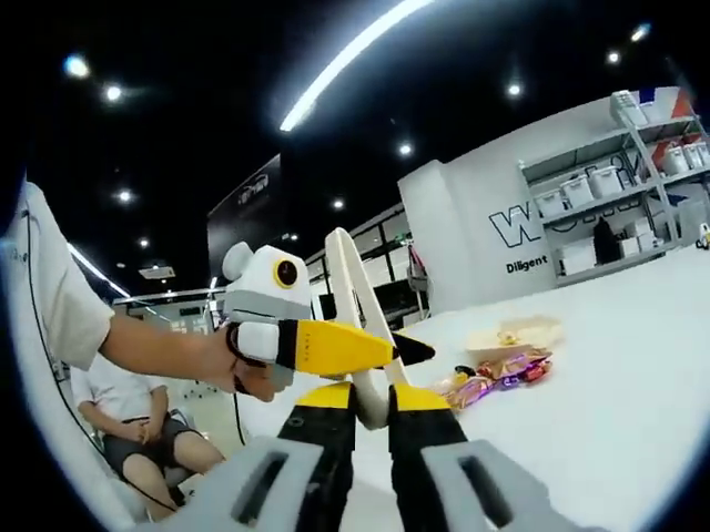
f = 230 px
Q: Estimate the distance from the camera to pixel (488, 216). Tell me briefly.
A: Roughly 2.49 m from the viewpoint.
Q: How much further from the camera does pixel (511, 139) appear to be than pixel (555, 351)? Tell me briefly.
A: Looks like 1.82 m.
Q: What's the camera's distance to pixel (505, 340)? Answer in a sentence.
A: The camera is 0.37 m from pixel (505, 340).
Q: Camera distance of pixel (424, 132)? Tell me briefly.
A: Around 2.48 m.
